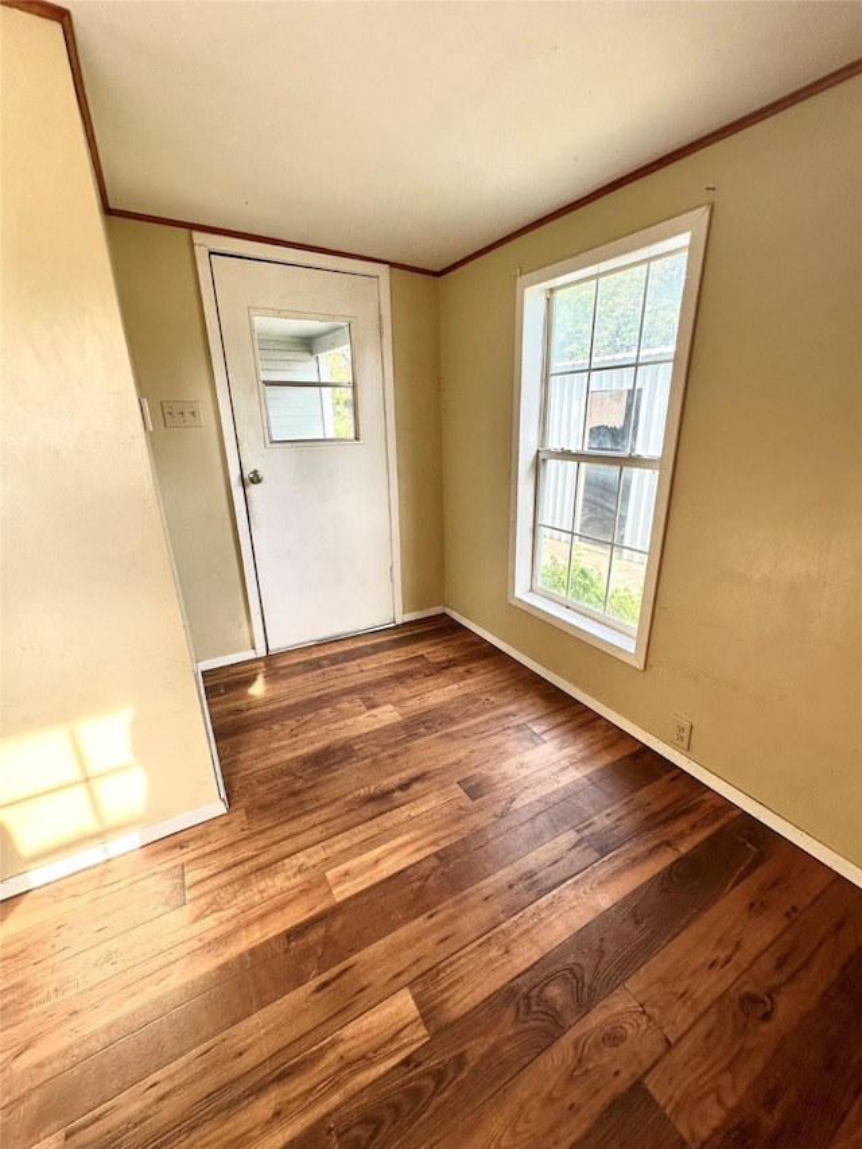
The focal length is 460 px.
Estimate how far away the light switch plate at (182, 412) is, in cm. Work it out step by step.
Endpoints: (161, 414), (202, 414)
True span ≈ 20.0 cm
Span in pixels = 202 - 161 = 41 px
Distance = focal length · true span / span in pixels = 460 · 20.0 / 41 = 224.4 cm
